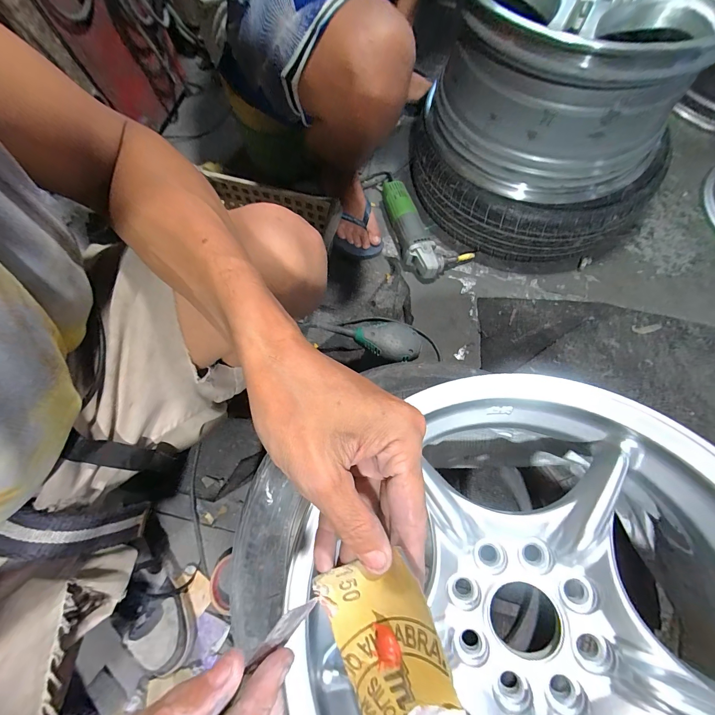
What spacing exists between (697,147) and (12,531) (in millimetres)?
1473

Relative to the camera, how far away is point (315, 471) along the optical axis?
0.506 ft

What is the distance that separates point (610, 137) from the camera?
1.737ft

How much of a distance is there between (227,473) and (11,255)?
502 millimetres

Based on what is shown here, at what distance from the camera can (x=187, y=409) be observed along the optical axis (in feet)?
1.242

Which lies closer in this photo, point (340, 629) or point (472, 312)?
point (340, 629)

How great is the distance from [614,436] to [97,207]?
48.4 cm

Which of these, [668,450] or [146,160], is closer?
[146,160]

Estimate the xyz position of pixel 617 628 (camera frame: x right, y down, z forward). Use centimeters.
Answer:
(20.3, 21.1, 26.1)

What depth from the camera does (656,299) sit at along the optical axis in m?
0.715

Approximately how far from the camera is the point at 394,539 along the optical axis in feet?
0.551

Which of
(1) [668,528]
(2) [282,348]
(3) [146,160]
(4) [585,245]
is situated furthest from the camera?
(4) [585,245]

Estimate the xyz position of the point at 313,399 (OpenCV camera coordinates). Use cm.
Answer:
(-2.1, 2.0, 15.8)

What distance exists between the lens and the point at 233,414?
604mm

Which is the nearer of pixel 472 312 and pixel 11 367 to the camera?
pixel 11 367

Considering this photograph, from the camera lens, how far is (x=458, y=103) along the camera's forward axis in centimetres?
64.1

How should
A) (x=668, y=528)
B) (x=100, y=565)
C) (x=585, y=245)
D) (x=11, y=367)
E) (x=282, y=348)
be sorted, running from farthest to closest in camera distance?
1. (x=585, y=245)
2. (x=100, y=565)
3. (x=668, y=528)
4. (x=11, y=367)
5. (x=282, y=348)

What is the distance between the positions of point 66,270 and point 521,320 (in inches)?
28.74

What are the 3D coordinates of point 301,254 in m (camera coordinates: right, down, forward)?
(-0.049, -0.090, 0.292)

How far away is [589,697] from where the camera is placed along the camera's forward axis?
0.252 metres

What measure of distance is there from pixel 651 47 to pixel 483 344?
456mm

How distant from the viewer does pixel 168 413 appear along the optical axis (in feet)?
1.198

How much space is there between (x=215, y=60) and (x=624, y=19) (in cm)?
69.8
